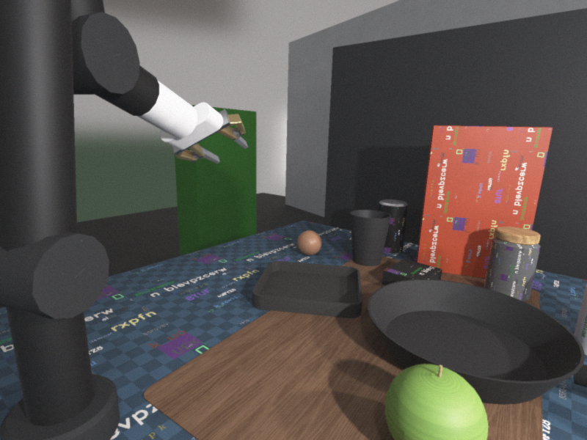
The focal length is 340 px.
nearer to lens (the jar near <513, 262> / the can near <395, 226>) ... the jar
lens-to-box near <478, 192> distance ... 648 millimeters
Euclidean distance the jar near <513, 262> to the surface at <486, 282> ... 64 millimeters
which nearer the surface at <392, 424> vs the surface at <486, 282> ... the surface at <392, 424>
further back: the surface at <71, 315> or the tray near <310, 288> ... the tray near <310, 288>
